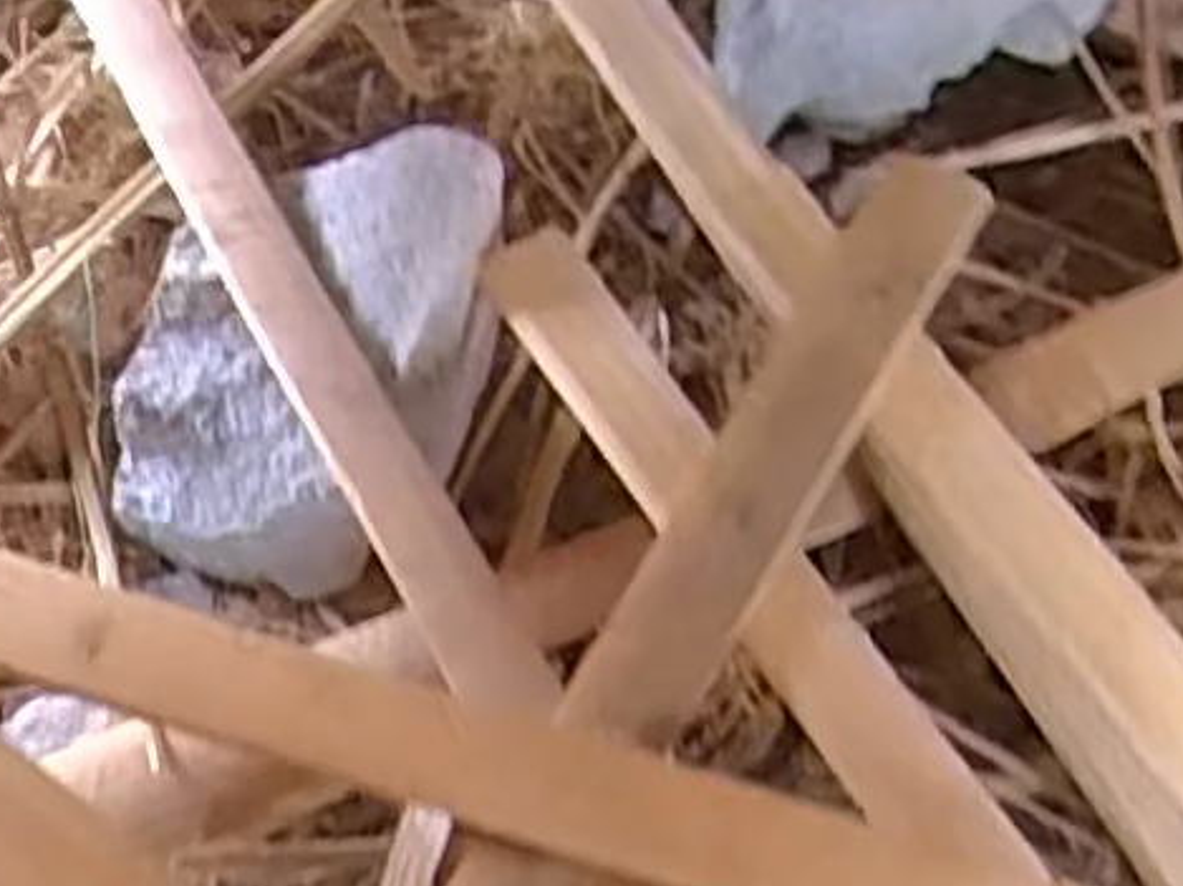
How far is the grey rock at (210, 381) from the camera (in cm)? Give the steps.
Edge pixels: (328, 159), (325, 601)
Physical span ≈ 10.3 cm
Span in the image = √((328 - 325)² + (601 - 159)²) = 442 px
Focal length ≈ 1630 px
Depth = focal length × physical span / span in the image = 1630 × 10.3 / 442 = 38.0 cm
